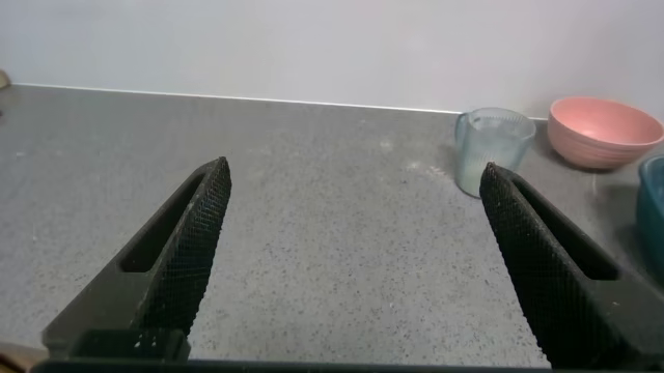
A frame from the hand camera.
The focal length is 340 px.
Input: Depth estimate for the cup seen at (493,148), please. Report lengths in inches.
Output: around 17.0 in
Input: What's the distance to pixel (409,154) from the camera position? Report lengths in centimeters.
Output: around 57.7 cm
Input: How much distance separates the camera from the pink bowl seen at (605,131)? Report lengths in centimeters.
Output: around 54.6 cm
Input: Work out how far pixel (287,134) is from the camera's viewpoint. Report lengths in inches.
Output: around 25.2 in
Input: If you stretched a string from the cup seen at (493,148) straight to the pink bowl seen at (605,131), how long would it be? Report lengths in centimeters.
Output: around 27.4 cm
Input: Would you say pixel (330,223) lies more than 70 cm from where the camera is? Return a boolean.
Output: false
